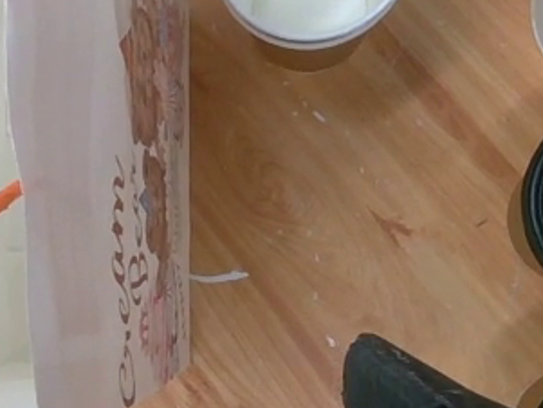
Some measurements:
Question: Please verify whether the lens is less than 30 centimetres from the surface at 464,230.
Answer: no

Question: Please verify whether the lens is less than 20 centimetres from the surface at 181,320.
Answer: no

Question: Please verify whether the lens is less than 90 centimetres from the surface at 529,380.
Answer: yes

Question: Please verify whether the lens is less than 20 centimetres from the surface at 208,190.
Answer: no

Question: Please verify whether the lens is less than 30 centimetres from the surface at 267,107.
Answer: no

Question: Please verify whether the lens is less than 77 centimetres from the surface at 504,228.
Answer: yes

